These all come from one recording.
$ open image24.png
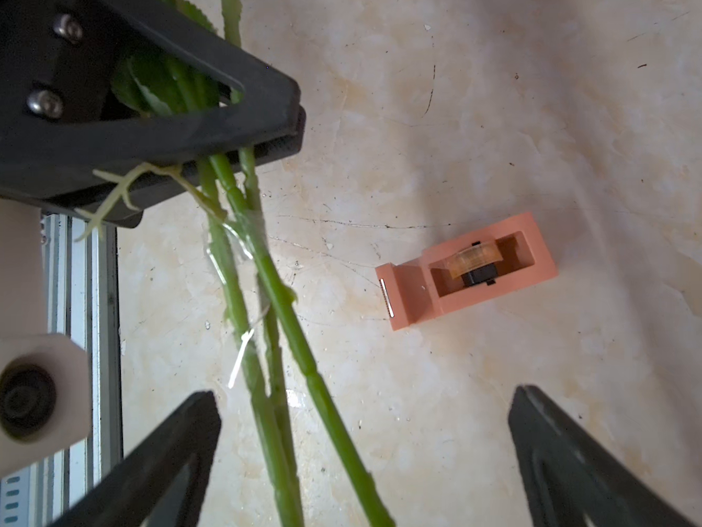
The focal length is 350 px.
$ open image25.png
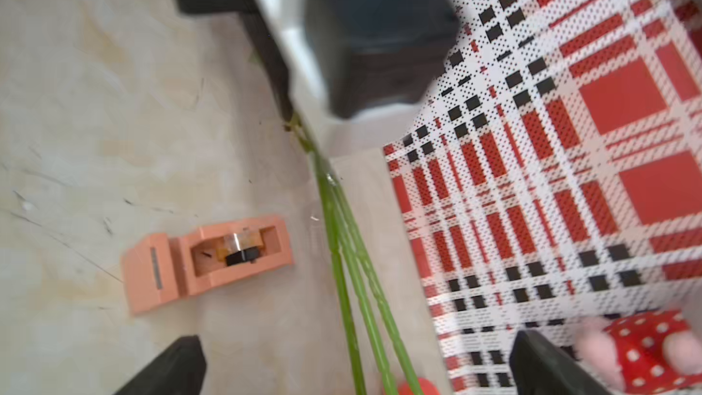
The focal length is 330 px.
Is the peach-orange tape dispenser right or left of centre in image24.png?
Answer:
Right
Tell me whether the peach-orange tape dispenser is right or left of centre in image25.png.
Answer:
Left
